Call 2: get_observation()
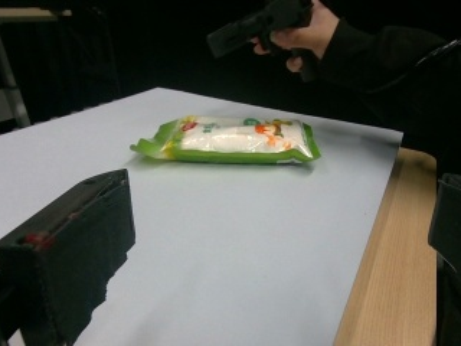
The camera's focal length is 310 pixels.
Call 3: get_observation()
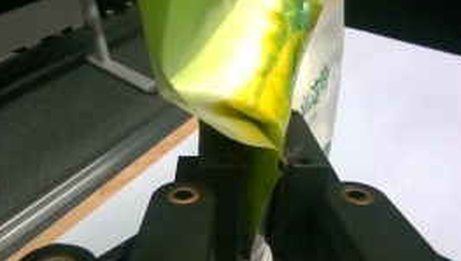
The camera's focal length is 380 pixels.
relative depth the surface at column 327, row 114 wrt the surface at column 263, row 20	8.0 cm
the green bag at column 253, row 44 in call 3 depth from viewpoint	7.6 cm
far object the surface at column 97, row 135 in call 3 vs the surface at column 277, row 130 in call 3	the surface at column 97, row 135 in call 3
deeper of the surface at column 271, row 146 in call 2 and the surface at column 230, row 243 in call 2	the surface at column 271, row 146 in call 2
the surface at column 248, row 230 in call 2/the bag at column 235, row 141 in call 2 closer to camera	the surface at column 248, row 230 in call 2
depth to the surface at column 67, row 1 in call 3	155.0 cm
